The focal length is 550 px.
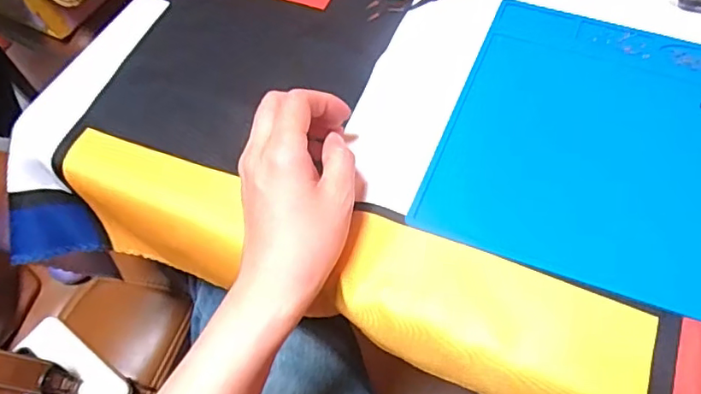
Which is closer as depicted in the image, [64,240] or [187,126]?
[187,126]

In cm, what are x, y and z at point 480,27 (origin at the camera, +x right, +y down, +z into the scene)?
(10.9, -13.9, 45.0)

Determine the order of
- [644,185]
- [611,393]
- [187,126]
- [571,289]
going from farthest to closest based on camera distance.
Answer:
[187,126], [644,185], [571,289], [611,393]

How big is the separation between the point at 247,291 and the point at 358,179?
114mm

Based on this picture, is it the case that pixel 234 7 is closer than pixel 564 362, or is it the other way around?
pixel 564 362

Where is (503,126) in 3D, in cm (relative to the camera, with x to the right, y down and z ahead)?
(11.6, -5.3, 40.6)

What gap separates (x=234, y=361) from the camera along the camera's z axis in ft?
1.021

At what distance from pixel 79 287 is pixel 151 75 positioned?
0.400 m

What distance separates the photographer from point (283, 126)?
0.336m

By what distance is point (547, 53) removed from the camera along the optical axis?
423mm

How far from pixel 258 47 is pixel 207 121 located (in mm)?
83

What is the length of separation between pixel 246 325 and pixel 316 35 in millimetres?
261

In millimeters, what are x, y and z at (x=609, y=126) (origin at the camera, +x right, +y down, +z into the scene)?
(196, -53, 398)

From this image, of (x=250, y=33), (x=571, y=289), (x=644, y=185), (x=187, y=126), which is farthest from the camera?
(x=250, y=33)

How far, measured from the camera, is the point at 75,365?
0.677 metres

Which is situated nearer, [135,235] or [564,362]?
[564,362]

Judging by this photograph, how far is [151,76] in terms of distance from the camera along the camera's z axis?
0.477m

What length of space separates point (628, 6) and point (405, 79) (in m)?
0.202

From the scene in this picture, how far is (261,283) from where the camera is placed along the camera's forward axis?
32.2cm

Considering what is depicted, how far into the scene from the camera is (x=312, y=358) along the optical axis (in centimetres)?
52.2

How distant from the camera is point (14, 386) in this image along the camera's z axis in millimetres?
611

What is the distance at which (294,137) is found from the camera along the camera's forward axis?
332 millimetres

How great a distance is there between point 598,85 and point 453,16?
13.4 centimetres
